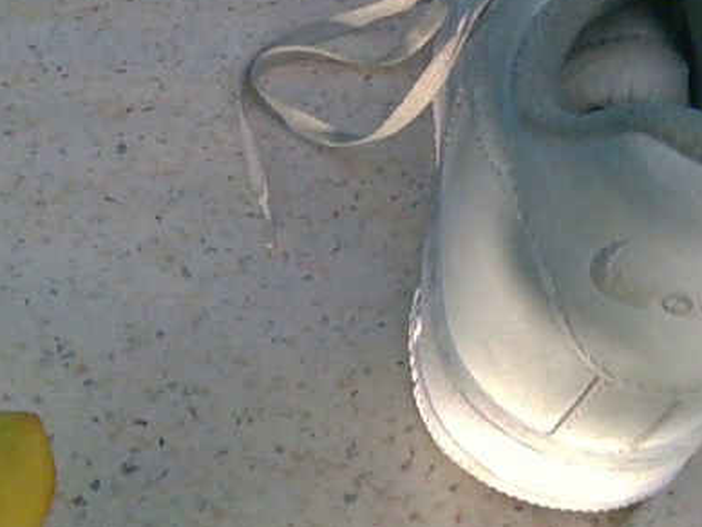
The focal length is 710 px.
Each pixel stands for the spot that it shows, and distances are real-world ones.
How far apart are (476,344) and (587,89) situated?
7.3cm

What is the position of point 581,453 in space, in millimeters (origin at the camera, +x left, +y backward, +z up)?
(-47, -145, -39)

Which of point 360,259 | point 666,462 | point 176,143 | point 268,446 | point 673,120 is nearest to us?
point 673,120

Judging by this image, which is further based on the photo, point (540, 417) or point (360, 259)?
point (360, 259)

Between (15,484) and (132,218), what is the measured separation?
0.137m

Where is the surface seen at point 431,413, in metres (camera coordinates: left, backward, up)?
(-0.020, -0.173, -0.036)

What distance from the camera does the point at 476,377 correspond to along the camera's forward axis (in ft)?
0.490

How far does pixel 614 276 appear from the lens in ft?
0.356

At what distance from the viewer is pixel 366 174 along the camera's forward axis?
0.782ft

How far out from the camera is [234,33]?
11.06 inches

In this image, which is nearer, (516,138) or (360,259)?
(516,138)

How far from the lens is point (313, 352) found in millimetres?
197

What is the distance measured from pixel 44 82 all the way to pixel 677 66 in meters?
0.212

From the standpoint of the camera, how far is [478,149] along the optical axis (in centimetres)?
13.8

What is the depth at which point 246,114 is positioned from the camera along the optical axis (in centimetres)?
25.2

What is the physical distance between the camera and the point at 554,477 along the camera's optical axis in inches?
6.05

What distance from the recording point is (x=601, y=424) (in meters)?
0.136

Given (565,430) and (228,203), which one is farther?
(228,203)

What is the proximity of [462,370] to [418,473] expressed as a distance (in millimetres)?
39

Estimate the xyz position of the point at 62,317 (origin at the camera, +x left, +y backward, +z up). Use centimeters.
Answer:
(7.9, -19.8, -1.4)

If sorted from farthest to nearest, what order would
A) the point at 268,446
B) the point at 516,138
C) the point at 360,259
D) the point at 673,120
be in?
the point at 360,259
the point at 268,446
the point at 516,138
the point at 673,120

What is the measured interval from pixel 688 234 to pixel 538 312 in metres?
0.035

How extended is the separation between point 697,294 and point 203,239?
150mm
